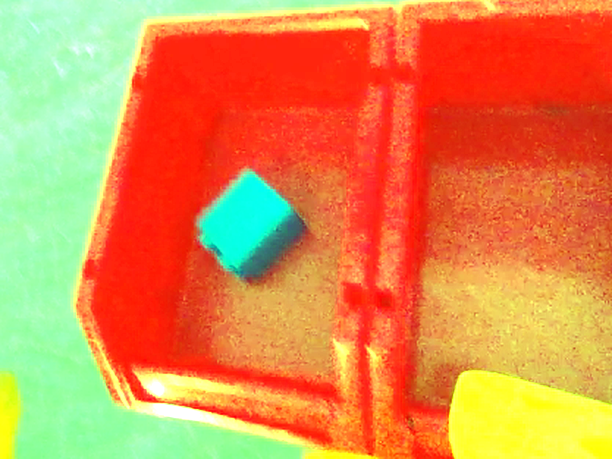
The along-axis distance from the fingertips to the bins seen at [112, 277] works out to 13.9 centimetres.
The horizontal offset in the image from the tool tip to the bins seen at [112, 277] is 5.4 centimetres to the left.
